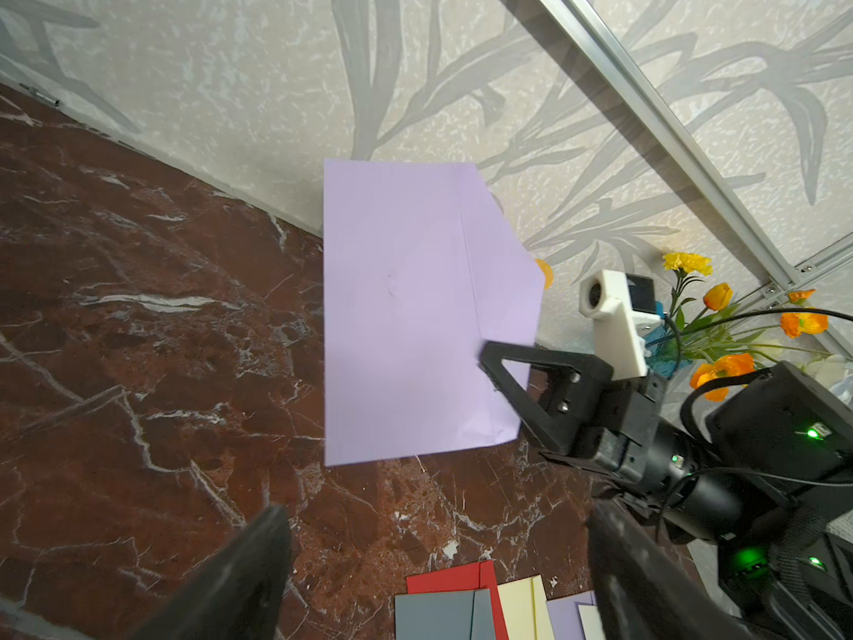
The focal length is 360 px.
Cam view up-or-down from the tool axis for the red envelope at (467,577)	down
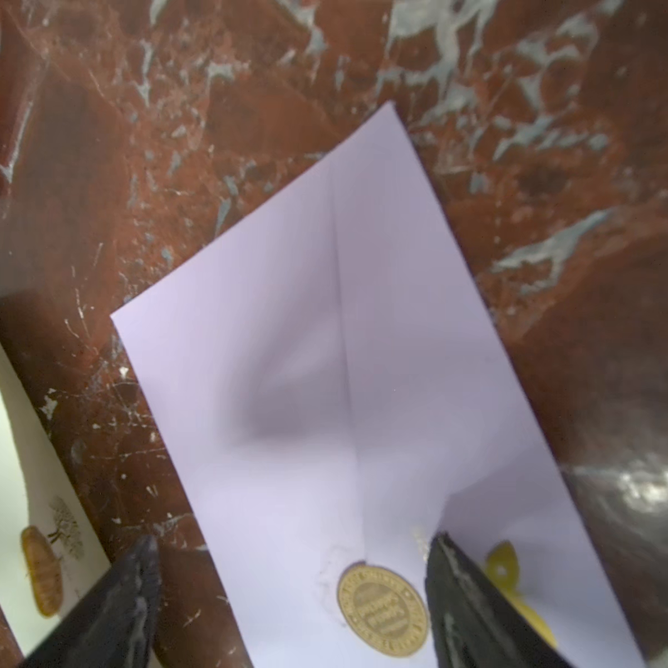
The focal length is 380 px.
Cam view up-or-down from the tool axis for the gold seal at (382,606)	down
